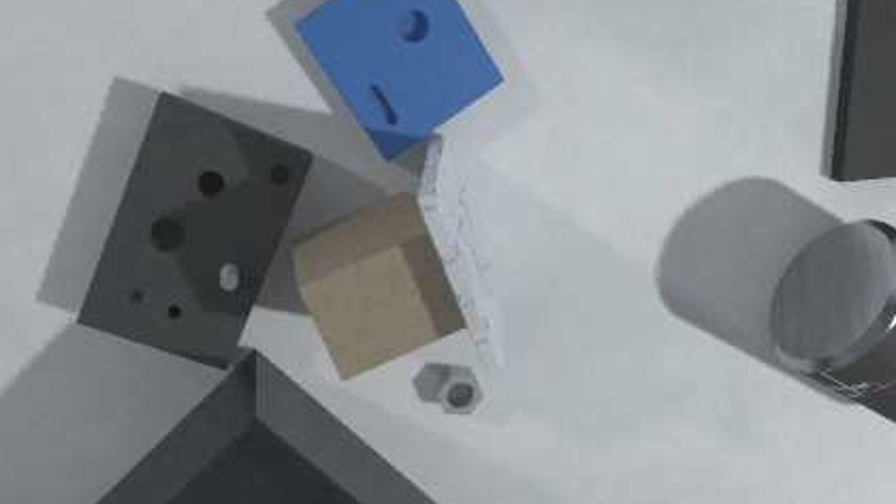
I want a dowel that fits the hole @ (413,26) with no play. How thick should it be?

1.3cm

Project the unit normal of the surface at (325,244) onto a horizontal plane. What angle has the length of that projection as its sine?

90°

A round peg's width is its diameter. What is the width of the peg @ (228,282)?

0.7cm

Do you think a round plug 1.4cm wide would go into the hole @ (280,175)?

no

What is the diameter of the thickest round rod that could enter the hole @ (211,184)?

1.1cm

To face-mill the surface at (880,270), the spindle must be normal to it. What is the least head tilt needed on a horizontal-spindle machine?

0°

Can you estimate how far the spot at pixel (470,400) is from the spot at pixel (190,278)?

13.7cm

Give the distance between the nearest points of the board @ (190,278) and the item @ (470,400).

9.2cm

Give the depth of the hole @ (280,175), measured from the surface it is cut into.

0.4cm

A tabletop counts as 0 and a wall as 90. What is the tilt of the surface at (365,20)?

0°

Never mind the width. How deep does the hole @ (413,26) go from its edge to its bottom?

0.5cm

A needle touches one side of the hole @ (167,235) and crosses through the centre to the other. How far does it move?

1.4cm

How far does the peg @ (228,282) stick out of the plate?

1.4cm

